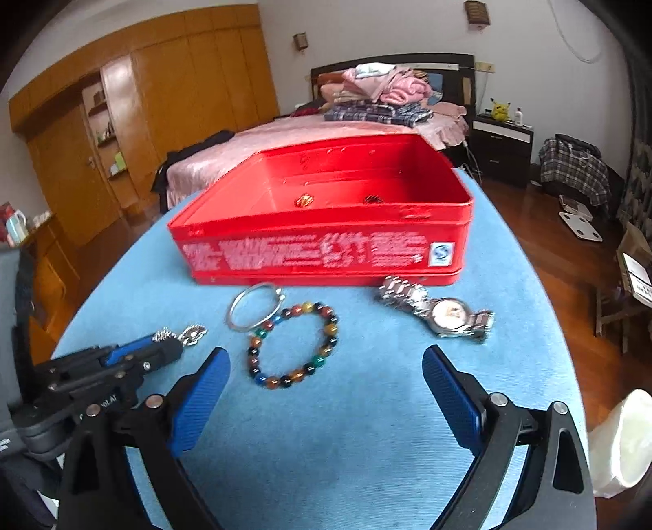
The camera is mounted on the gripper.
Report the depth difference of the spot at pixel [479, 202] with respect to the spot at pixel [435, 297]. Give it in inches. Along the optical axis, the spot at pixel [479, 202] is offset behind the spot at pixel [435, 297] by 3.8 in.
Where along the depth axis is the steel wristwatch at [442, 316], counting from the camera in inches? From the lens, the steel wristwatch at [442, 316] is about 5.9 in away.
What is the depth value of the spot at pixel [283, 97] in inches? Along the camera's viewing axis, the spot at pixel [283, 97] is 114.7 in out.
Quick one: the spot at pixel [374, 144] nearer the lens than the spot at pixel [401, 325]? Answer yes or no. no
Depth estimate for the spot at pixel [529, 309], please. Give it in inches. Along the camera's viewing axis, the spot at pixel [529, 309] is 5.6 in out.
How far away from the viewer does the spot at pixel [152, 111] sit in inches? Measured from the camera, the spot at pixel [152, 111] is 74.6 in away.
